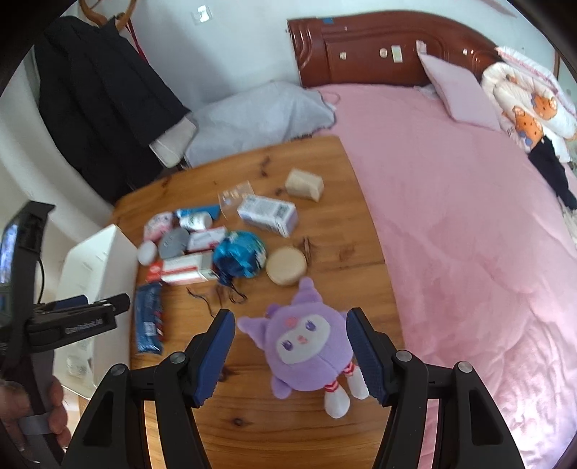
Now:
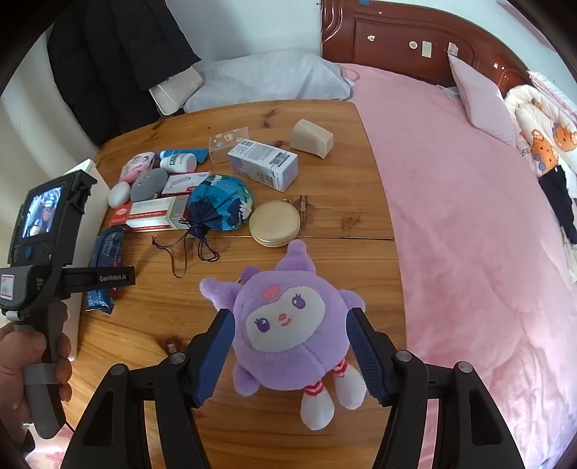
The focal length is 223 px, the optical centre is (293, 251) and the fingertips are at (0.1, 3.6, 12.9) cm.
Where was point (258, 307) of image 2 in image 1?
[283, 333]
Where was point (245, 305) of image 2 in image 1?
[273, 333]
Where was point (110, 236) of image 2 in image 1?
[149, 291]
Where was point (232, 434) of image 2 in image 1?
[276, 433]
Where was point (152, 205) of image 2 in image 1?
[182, 262]
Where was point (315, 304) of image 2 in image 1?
[322, 325]
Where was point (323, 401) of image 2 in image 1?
[340, 395]
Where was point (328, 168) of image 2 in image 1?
[323, 208]
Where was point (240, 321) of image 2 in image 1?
[271, 345]
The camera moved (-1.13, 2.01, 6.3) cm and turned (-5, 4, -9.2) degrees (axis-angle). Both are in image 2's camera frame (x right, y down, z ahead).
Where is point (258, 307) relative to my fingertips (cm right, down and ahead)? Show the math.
Match in image 1: (283, 333)
Lens distortion: small
With the camera's turn undone = (283, 333) rotated by (5, -4, 9.2) degrees = (257, 308)
Parallax in x = 257 − 258 = -1 px, too small to triangulate
Depth by eye ≈ 14.5 cm
Right of the camera ≈ -2.4 cm
Down from the camera ≈ 3.8 cm
Offset = (right, down, depth) − fingertips = (-2.4, 3.8, 14.5) − (0.1, 3.6, 12.9) = (-2.5, 0.2, 1.6) cm
Between the fingers? no
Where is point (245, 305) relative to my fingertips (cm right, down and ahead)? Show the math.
Match in image 1: (273, 333)
Lens distortion: small
With the camera's turn undone = (273, 333) rotated by (5, -4, 9.2) degrees = (247, 307)
Parallax in x = 247 − 245 = 2 px, too small to triangulate
Depth by eye ≈ 15.0 cm
Right of the camera ≈ -3.4 cm
Down from the camera ≈ 3.8 cm
Offset = (right, down, depth) − fingertips = (-3.4, 3.8, 15.0) − (0.1, 3.6, 12.9) = (-3.5, 0.2, 2.1) cm
Between the fingers? no
